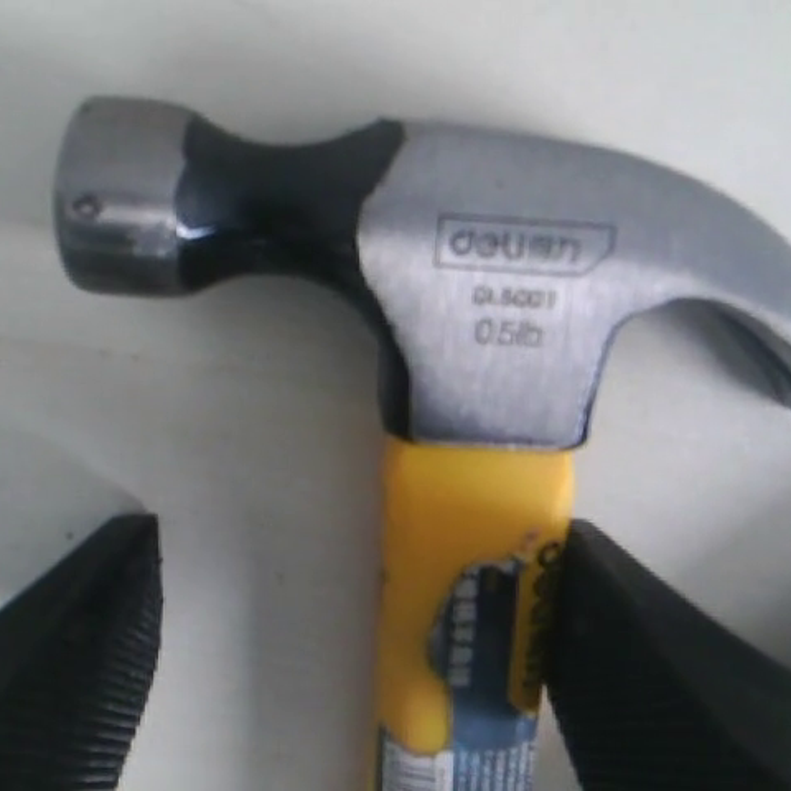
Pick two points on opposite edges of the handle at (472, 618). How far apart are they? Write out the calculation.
Physical span: about 2.2 cm
Edges: (382, 614), (548, 623)
Span in the image = sqrt((548 - 382)^2 + (623 - 614)^2) = 166 px
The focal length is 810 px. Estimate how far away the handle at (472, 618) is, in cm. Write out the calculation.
Depth = focal length * physical span / span in the image = 810 * 2.2 / 166 = 10.7 cm
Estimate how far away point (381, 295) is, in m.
0.09
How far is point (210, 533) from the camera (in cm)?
12.4
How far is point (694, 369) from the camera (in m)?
0.12
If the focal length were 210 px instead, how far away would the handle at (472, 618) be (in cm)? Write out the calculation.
Depth = focal length * physical span / span in the image = 210 * 2.2 / 166 = 2.8 cm
